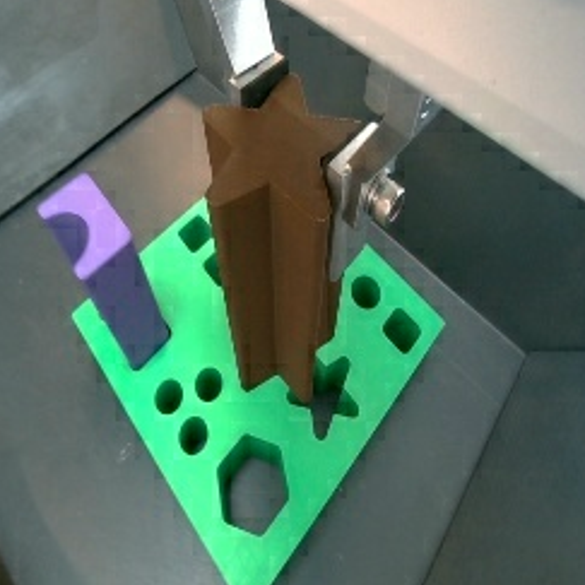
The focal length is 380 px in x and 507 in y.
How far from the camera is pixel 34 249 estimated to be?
15.77 inches

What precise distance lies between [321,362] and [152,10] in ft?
1.417

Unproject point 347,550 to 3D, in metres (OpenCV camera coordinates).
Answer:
(0.044, 0.153, 0.299)

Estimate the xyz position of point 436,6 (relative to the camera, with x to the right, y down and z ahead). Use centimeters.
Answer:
(2.5, -3.7, 6.5)

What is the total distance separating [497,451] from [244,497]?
0.705 feet

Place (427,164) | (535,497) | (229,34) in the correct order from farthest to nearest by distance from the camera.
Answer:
(427,164) → (535,497) → (229,34)

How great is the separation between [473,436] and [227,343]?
0.227 m

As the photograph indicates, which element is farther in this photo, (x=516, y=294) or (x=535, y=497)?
(x=516, y=294)

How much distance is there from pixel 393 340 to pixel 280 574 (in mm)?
184

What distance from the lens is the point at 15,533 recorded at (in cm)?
29.3

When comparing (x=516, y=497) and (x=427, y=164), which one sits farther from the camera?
(x=427, y=164)

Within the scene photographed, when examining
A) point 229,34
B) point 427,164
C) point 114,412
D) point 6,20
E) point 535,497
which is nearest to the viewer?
point 229,34

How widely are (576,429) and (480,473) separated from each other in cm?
7.5

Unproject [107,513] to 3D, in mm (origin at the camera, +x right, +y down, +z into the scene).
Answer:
(-151, 136, 302)

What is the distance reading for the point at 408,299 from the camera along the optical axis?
1.102ft

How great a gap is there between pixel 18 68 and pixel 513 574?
59.4 cm

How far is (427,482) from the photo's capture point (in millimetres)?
323

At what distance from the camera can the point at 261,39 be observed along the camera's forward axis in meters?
0.133

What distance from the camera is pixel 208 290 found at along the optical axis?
331mm

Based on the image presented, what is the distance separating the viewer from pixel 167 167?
1.496 ft

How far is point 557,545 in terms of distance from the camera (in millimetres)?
255

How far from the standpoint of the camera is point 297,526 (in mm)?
259

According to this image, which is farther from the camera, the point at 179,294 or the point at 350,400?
the point at 179,294
